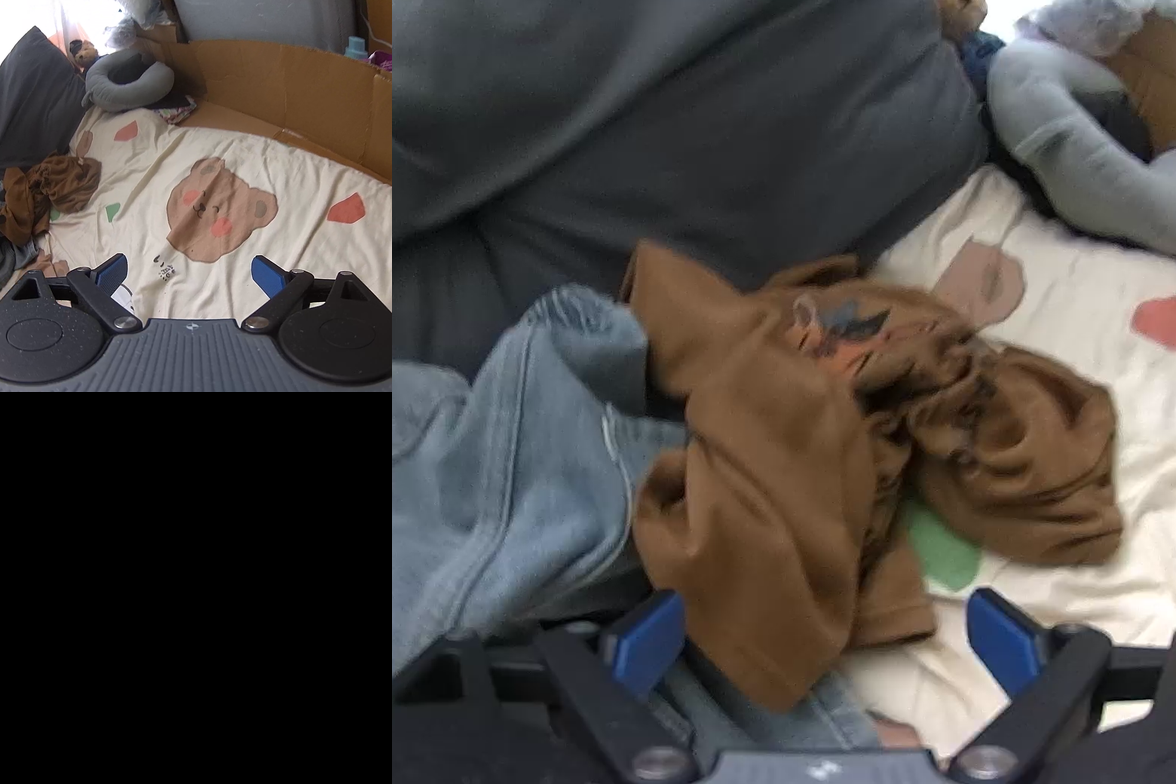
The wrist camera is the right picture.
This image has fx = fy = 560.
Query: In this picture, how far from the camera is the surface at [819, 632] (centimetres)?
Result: I'd say 22.0 cm.
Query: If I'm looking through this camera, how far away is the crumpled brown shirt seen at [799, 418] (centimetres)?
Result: 25.7 cm, roughly.
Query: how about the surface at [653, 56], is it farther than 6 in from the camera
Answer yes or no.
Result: yes
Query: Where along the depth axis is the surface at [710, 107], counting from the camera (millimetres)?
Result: 356 mm from the camera.
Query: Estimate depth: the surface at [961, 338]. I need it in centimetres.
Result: It's 29.7 cm away.
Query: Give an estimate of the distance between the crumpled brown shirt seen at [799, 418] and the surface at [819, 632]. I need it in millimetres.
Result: Close to 98 mm.
